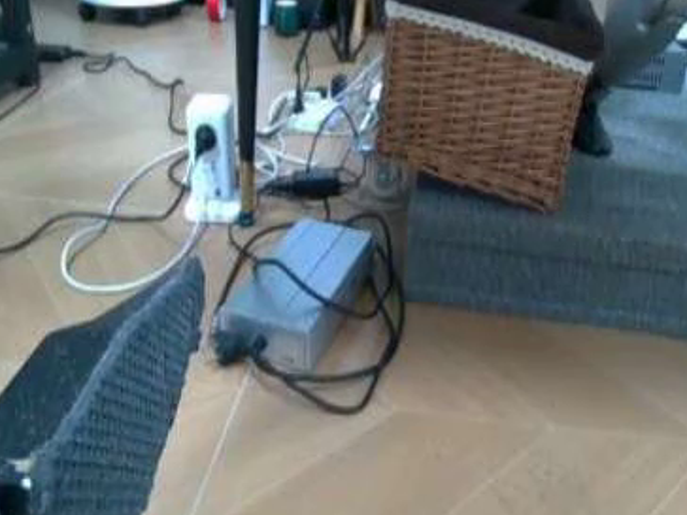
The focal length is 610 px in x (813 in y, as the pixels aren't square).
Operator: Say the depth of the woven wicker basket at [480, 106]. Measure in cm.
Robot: 89.6 cm
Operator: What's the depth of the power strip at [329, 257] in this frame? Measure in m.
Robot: 0.926 m
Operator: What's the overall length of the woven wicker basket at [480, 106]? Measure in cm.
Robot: 27.8 cm
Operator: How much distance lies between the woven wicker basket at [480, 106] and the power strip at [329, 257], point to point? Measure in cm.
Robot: 28.0 cm
